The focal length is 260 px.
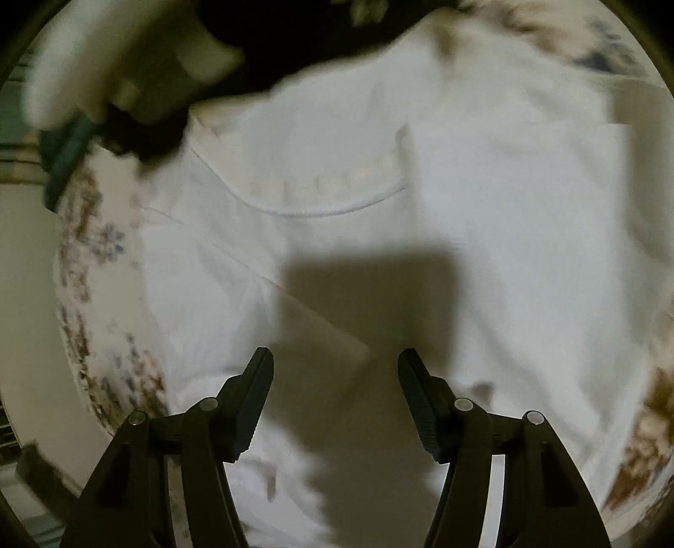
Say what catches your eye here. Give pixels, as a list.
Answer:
- shirt [484, 219]

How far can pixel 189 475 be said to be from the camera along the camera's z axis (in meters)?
0.04

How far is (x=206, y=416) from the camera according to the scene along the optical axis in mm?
63
